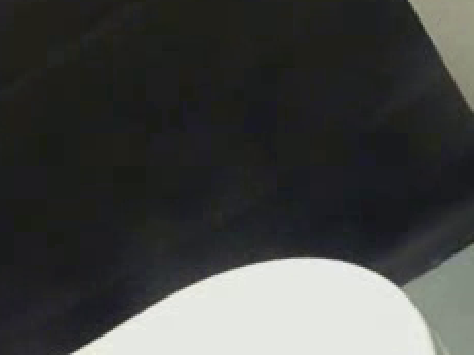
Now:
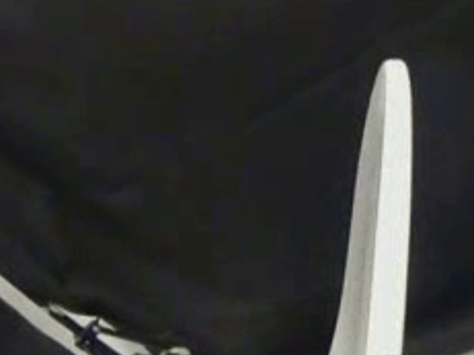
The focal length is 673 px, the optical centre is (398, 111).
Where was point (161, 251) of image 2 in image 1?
out of view
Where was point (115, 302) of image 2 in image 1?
out of view
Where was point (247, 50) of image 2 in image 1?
out of view
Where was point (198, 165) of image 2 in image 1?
out of view
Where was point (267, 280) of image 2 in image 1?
out of view
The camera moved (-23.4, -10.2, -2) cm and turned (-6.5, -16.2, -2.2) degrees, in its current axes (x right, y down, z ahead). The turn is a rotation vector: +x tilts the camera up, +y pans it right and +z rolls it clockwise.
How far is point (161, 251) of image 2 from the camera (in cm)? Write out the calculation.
In image 1: out of view, so can't triangulate
Depth ≈ 122.3 cm
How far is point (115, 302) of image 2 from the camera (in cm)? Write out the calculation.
In image 1: out of view, so can't triangulate
Depth ≈ 128.3 cm
